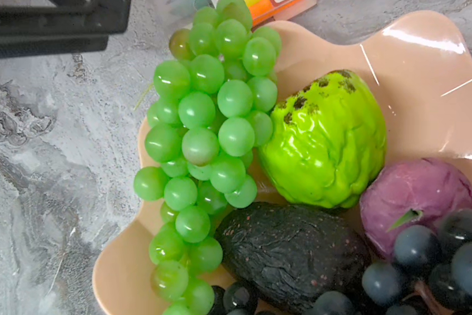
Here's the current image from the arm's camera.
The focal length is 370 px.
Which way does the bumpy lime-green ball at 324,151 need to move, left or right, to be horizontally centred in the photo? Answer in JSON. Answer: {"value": "left"}
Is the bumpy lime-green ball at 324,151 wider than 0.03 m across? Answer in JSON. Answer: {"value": true}
